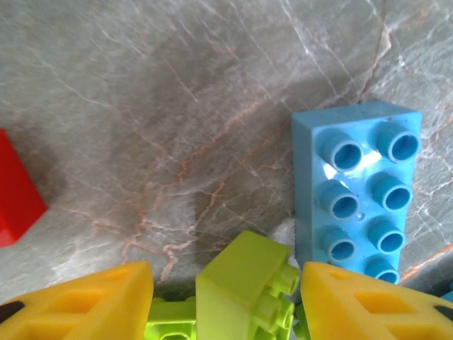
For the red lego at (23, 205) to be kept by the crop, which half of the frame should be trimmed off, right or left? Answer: right
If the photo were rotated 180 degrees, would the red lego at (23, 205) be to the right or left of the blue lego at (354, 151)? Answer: right
